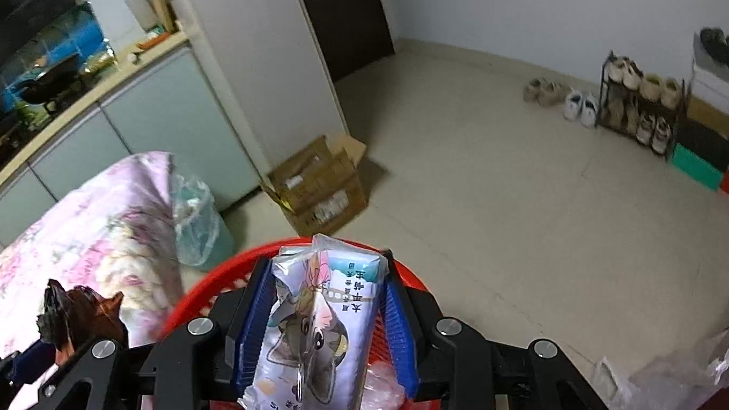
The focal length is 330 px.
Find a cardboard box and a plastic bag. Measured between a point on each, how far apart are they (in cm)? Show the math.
Cardboard box: pixel (317, 189), depth ~ 103.3 cm
Plastic bag: pixel (204, 243), depth ~ 106.6 cm
Offset in the image plane ~ 43.1 cm
Depth offset = 106.6 - 103.3 = 3.3 cm
Distance = sqrt(offset in the image plane**2 + depth offset**2) = sqrt(43.1**2 + 3.3**2) = 43.2 cm
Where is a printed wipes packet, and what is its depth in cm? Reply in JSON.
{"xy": [311, 366], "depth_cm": 10.3}
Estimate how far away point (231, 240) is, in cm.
119.5
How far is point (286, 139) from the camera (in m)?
1.083
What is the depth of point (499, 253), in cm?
87.6
